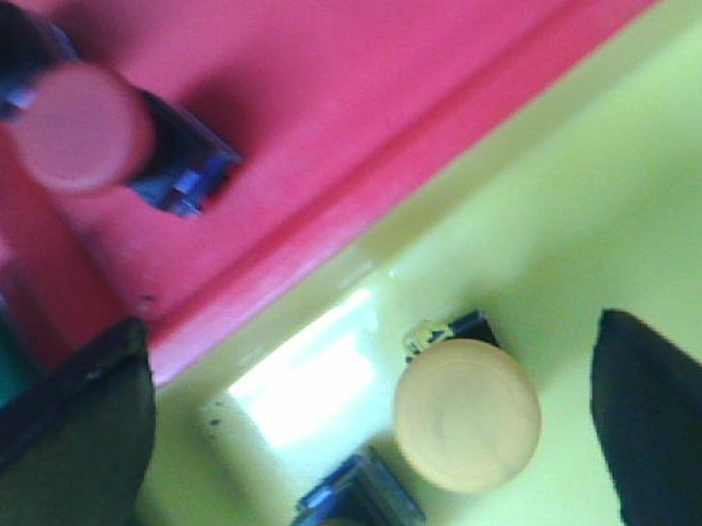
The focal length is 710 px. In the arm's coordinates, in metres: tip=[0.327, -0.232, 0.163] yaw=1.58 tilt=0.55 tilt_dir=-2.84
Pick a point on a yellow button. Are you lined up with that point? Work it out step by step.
Yellow button: at (467, 412)
Where the gripper would land: (434, 341)
Offset right in the picture ≈ 0.008 m
Offset up in the picture ≈ -0.017 m
Picture right, in the arm's axes = (cos(yaw), sin(yaw)) = (cos(1.58), sin(1.58)) = (-0.009, 1.000)
Picture up, in the arm's axes = (-sin(yaw), cos(yaw)) = (-1.000, -0.009)
Move = offset right * picture right + offset up * picture up = 0.008 * (-0.009, 1.000) + (-0.017) * (-1.000, -0.009) = (0.017, 0.008) m
New position = tip + move = (0.327, -0.232) + (0.017, 0.008) = (0.344, -0.224) m
Distance to move = sqrt(0.017^2 + 0.008^2) = 0.019 m
Lined up (within 0.02 m)? 0.019 < 0.02, so yes
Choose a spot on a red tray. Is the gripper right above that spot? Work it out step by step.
Red tray: at (346, 6)
Where the gripper would land: (434, 341)
Offset right in the picture ≈ -0.036 m
Offset up in the picture ≈ 0.123 m
Picture right, in the arm's axes = (cos(yaw), sin(yaw)) = (cos(1.58), sin(1.58)) = (-0.009, 1.000)
Picture up, in the arm's axes = (-sin(yaw), cos(yaw)) = (-1.000, -0.009)
Move = offset right * picture right + offset up * picture up = -0.036 * (-0.009, 1.000) + 0.123 * (-1.000, -0.009) = (-0.123, -0.037) m
New position = tip + move = (0.327, -0.232) + (-0.123, -0.037) = (0.204, -0.269) m
Distance to move = sqrt((-0.123)^2 + (-0.037)^2) = 0.128 m
Lined up (within 0.02 m)? 0.128 >= 0.02, so no
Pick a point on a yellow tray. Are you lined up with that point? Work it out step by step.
Yellow tray: at (692, 149)
Where the gripper would land: (434, 341)
Offset right in the picture ≈ 0.086 m
Offset up in the picture ≈ 0.061 m
Picture right, in the arm's axes = (cos(yaw), sin(yaw)) = (cos(1.58), sin(1.58)) = (-0.009, 1.000)
Picture up, in the arm's axes = (-sin(yaw), cos(yaw)) = (-1.000, -0.009)
Move = offset right * picture right + offset up * picture up = 0.086 * (-0.009, 1.000) + 0.061 * (-1.000, -0.009) = (-0.062, 0.085) m
New position = tip + move = (0.327, -0.232) + (-0.062, 0.085) = (0.265, -0.147) m
Distance to move = sqrt((-0.062)^2 + 0.085^2) = 0.105 m
Lined up (within 0.02 m)? 0.105 >= 0.02, so no
